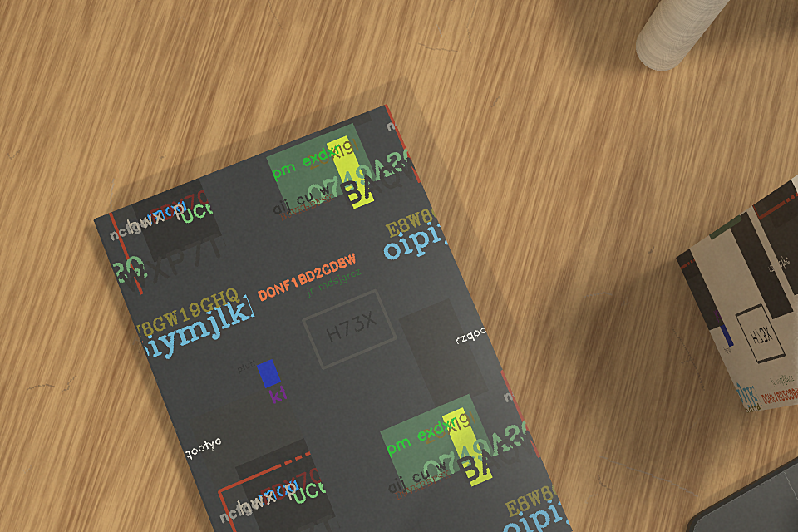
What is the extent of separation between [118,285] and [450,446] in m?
0.17

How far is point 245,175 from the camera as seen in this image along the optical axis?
55.0cm

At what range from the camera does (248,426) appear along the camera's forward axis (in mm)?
530

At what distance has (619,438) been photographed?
0.55 metres

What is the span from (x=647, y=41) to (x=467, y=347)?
169 millimetres

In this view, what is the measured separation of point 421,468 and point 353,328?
69mm

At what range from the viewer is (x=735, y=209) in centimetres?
57.1

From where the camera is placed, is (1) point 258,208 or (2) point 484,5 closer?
(1) point 258,208

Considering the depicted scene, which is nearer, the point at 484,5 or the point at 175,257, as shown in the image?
the point at 175,257

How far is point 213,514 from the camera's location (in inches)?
20.59

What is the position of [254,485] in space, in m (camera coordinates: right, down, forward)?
(-0.063, 0.097, 0.526)

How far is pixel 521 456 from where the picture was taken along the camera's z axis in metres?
0.53

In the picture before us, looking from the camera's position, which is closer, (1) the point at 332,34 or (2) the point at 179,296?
(2) the point at 179,296

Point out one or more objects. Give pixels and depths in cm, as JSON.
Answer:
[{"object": "book", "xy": [326, 347], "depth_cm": 53.8}]

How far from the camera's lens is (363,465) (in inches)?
20.84

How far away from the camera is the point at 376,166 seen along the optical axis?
0.55 m

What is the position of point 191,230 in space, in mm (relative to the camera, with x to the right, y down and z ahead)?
(-95, -16, 545)

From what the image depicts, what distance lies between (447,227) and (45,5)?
221 mm
